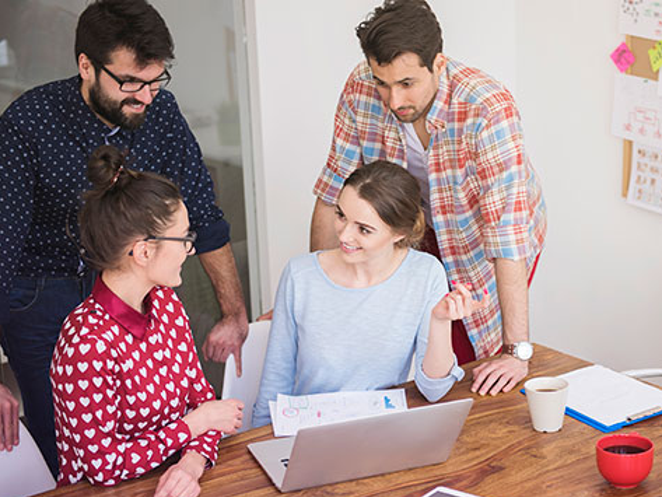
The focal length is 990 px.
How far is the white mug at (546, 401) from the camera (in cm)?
197.6
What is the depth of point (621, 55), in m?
3.656
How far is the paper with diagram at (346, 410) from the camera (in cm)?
206.4
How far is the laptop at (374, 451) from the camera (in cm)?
175.5
